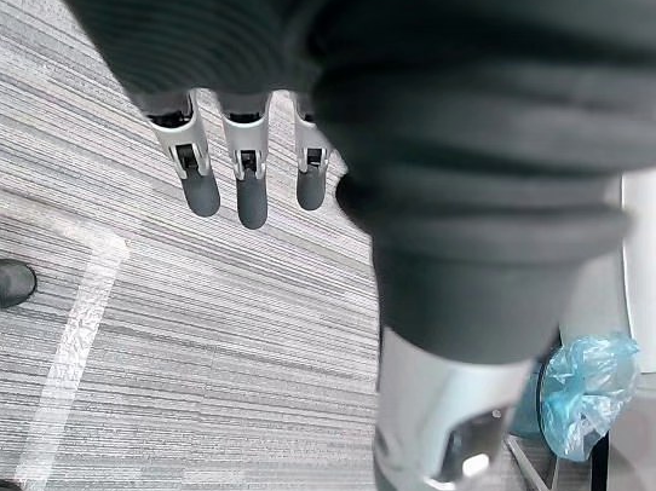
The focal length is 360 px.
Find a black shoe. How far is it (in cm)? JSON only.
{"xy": [17, 279], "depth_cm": 44.7}
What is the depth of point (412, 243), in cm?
6.3
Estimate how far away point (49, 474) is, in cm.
47.6
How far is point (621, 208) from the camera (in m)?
0.06
